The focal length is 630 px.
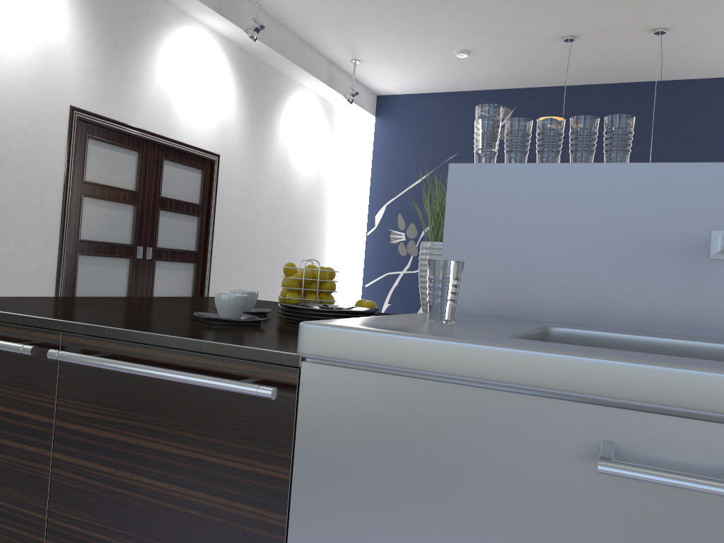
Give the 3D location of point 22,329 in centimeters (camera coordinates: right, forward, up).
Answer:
(-69, 128, -12)

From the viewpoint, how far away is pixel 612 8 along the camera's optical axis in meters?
5.52

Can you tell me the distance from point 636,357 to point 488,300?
781 mm

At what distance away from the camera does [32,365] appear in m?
1.27

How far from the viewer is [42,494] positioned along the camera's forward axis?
1243mm

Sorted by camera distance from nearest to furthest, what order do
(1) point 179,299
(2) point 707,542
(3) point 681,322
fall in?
(2) point 707,542
(3) point 681,322
(1) point 179,299

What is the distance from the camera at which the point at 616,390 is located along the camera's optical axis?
0.79 m

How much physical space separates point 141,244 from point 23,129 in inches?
54.1

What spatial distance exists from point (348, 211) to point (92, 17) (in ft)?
15.3

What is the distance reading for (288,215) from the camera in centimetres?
743

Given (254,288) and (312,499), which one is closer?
(312,499)

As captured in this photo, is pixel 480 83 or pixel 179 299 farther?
pixel 480 83

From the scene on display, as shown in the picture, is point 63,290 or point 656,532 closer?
point 656,532

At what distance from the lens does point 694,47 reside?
6.23 metres

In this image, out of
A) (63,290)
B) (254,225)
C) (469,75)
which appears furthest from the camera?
(469,75)

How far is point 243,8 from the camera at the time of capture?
590 cm

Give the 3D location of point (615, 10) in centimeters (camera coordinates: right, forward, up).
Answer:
(225, 557, 232)

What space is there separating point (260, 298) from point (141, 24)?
3059 mm

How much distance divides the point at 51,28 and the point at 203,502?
4381mm

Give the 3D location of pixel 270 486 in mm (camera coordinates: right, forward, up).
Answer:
(-150, 1025, -351)

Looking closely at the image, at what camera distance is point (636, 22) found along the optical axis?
18.9ft

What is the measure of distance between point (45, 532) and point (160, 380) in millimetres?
425

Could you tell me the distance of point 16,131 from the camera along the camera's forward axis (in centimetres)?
423
